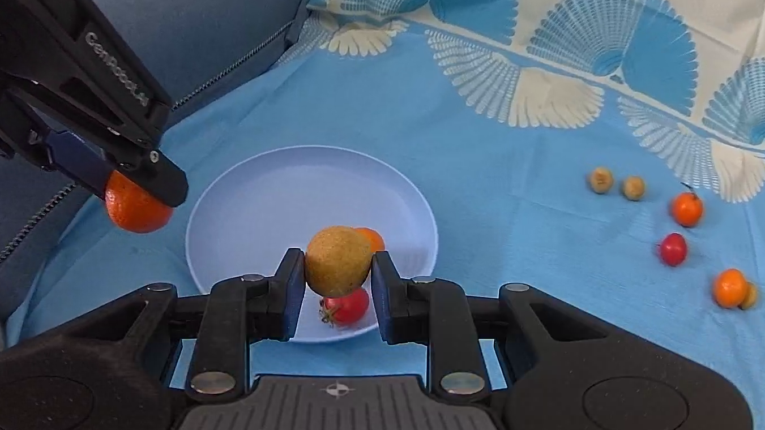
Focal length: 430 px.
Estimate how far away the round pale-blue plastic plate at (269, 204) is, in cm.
34.3
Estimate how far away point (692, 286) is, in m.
0.278
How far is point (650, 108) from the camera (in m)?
0.473
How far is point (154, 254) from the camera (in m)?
0.320
